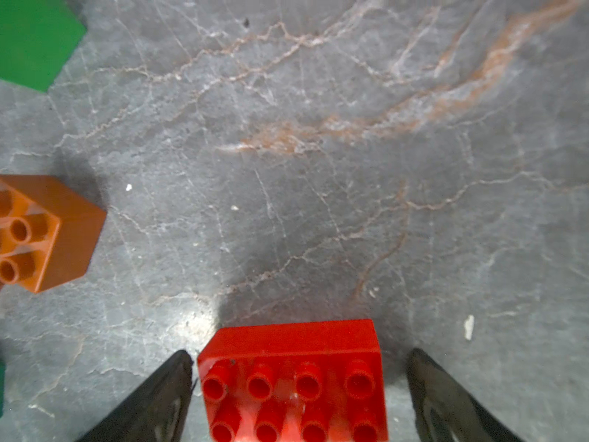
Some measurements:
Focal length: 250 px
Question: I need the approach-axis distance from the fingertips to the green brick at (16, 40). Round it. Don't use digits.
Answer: Four centimetres.

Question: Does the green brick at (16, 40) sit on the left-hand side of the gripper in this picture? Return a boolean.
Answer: True

